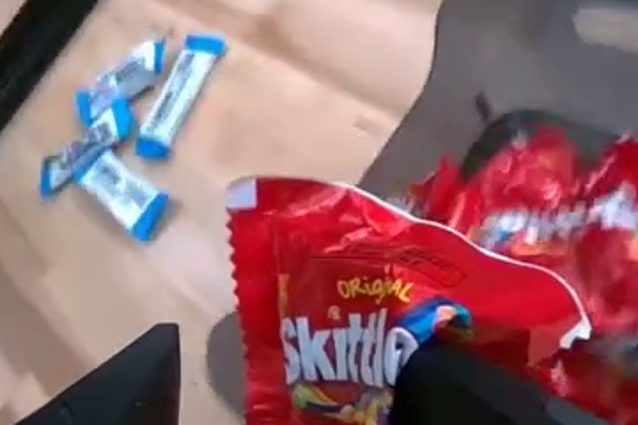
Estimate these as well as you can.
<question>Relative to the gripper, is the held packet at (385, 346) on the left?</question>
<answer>No.</answer>
